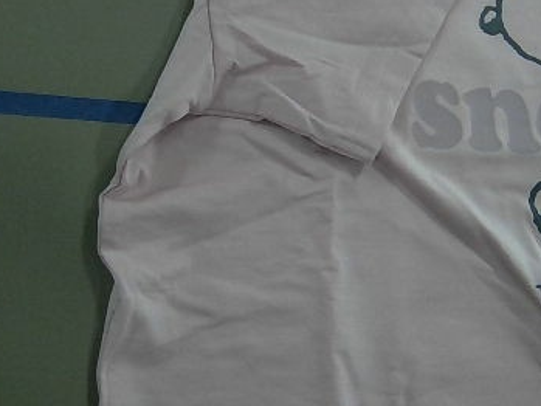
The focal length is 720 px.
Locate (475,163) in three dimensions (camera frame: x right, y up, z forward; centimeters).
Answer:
(9.9, 1.9, 34.8)

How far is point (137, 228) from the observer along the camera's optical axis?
0.997 feet

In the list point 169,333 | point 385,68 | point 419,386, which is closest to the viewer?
point 169,333

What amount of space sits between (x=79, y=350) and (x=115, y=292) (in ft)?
0.087

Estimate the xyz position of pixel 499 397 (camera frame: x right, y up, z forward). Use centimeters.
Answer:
(10.3, -8.7, 32.8)

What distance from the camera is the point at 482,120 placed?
355 millimetres

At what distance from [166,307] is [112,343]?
25 mm

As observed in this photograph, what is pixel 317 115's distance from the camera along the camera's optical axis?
0.332 metres

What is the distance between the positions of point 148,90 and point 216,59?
0.111 ft

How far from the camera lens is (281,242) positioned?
0.318 metres

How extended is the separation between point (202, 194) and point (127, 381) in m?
0.083

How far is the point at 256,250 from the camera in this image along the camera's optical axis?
1.033ft

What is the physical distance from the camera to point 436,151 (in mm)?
345

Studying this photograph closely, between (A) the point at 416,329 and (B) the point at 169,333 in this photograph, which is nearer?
(B) the point at 169,333

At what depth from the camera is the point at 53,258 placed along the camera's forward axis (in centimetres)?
29.5

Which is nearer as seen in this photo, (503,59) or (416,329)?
(416,329)

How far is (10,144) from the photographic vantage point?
0.982 ft

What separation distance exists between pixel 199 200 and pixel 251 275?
39mm

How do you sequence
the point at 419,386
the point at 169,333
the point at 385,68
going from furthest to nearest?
the point at 385,68
the point at 419,386
the point at 169,333

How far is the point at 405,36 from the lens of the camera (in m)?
0.353

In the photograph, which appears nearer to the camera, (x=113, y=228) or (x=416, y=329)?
(x=113, y=228)

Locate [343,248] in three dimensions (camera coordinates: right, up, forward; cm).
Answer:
(3.3, -2.0, 32.4)

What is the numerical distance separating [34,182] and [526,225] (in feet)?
0.745
